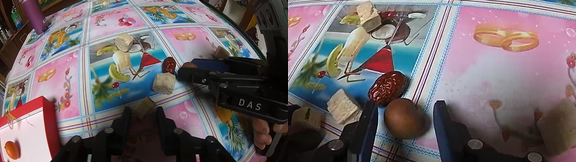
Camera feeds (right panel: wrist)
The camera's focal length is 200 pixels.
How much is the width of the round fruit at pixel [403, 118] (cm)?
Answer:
Roughly 2.6 cm.
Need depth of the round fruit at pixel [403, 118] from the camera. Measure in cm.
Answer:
Roughly 11.0 cm.
